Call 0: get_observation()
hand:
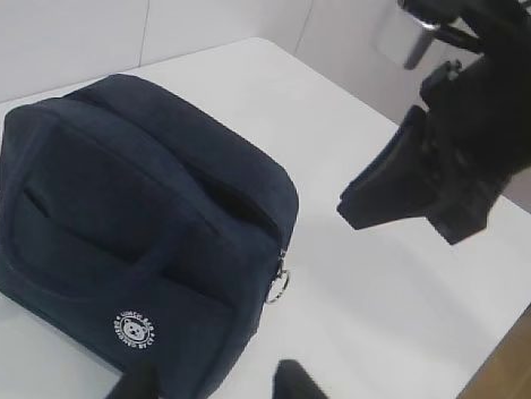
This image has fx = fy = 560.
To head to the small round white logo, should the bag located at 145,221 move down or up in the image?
down
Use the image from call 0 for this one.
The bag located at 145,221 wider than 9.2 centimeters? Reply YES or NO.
YES
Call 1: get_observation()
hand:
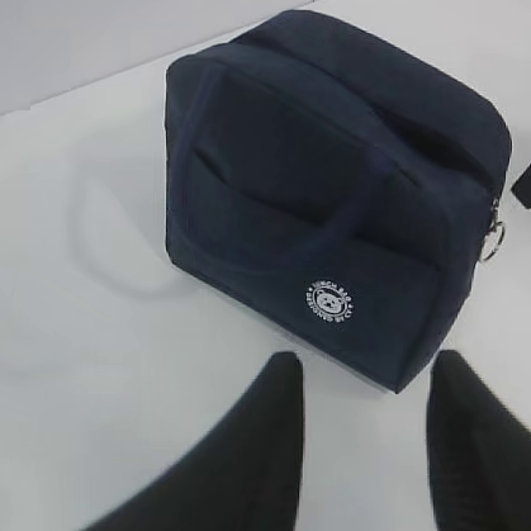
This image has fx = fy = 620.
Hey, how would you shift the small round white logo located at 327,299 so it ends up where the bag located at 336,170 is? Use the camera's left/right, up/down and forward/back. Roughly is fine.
right 1 centimeter, up 8 centimeters, back 6 centimeters
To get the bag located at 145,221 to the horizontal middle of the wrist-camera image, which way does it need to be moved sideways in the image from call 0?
right
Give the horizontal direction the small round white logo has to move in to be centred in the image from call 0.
right
